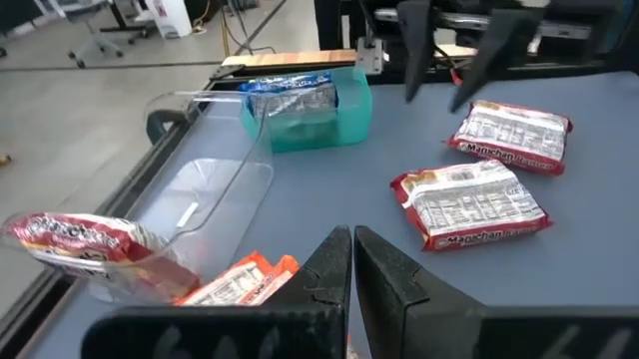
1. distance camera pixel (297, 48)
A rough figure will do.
117 inches
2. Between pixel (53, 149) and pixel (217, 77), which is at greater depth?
Pixel (53, 149)
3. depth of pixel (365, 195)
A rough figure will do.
16 inches
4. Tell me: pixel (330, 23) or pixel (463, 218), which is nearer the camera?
Pixel (463, 218)
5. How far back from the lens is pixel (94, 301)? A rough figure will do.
13 inches
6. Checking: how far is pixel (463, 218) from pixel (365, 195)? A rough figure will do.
5 inches
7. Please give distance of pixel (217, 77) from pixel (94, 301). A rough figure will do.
19 inches
